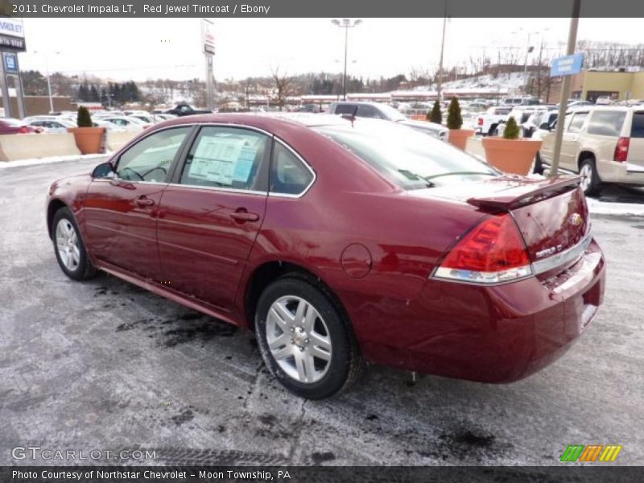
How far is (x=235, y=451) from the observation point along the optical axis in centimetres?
250

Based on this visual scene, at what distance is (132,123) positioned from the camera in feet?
91.6

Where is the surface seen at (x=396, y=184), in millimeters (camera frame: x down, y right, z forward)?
(-297, 389, 2695)

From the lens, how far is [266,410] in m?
2.84

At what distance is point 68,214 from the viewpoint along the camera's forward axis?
15.8ft

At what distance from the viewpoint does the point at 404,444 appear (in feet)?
8.37

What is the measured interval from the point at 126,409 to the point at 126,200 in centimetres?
172

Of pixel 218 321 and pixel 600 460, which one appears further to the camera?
pixel 218 321

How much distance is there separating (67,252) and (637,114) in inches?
363

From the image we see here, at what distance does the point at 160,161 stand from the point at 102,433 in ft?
6.50

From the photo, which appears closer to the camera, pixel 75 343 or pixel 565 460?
pixel 565 460

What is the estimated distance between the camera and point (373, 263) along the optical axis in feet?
8.11

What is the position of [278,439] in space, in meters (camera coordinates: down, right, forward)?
(0.99, -0.22, 2.60)

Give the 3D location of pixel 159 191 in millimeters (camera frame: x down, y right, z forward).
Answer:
(-358, -1153, 3668)

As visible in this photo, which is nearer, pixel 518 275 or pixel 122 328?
pixel 518 275

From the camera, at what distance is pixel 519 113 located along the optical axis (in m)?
24.6

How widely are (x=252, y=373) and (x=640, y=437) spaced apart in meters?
2.14

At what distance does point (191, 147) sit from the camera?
11.9 ft

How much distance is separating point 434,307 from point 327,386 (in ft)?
2.74

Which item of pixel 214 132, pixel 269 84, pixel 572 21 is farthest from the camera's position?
pixel 269 84

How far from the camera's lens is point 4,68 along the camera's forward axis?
25109 mm

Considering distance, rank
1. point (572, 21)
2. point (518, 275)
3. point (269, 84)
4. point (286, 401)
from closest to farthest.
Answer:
point (518, 275) → point (286, 401) → point (572, 21) → point (269, 84)

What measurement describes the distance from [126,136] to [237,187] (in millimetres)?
21908
